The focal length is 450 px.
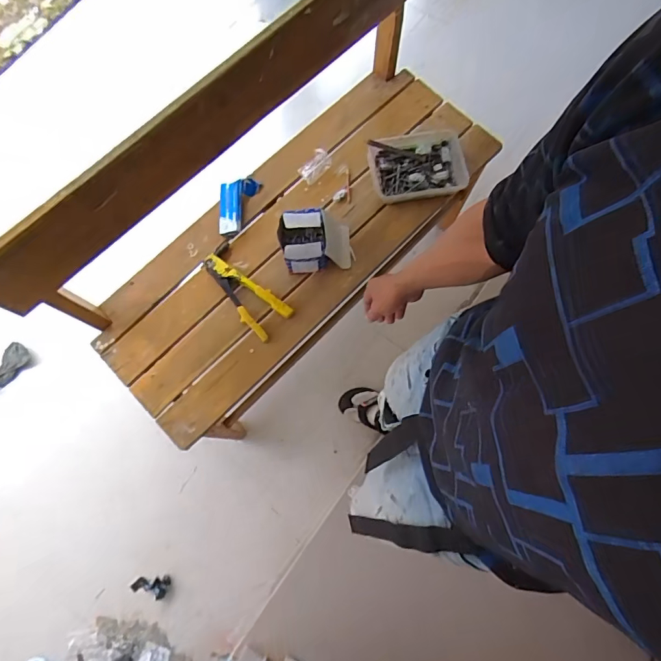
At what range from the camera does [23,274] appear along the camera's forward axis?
30.02 inches

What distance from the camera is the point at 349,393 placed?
143.0cm

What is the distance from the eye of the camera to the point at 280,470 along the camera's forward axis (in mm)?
1386

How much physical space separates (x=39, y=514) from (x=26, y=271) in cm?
95.3

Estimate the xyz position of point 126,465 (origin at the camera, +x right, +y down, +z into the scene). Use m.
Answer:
(-0.612, 0.405, 1.353)

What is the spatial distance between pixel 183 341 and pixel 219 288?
0.150 m

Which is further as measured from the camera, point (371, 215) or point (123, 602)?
point (123, 602)

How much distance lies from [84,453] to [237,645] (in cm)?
71.4

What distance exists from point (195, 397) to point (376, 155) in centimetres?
75.1

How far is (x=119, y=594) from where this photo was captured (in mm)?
1295

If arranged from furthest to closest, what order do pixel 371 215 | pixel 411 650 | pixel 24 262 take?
pixel 411 650 → pixel 371 215 → pixel 24 262

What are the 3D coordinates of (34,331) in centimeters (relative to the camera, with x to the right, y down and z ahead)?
(-97.4, 0.3, 148.1)

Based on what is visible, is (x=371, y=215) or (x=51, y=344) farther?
(x=51, y=344)

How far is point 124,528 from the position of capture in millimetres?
1320

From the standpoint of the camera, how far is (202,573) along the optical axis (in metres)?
1.314

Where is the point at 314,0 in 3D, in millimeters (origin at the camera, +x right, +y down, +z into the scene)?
(-29, -609, 832)

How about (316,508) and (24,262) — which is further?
(316,508)

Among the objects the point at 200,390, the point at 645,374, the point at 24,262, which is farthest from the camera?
the point at 200,390

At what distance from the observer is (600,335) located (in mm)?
236

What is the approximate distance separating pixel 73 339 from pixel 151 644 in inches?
36.05

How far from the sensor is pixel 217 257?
1.082 m

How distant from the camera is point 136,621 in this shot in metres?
1.281

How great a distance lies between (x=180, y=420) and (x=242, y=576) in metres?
0.620
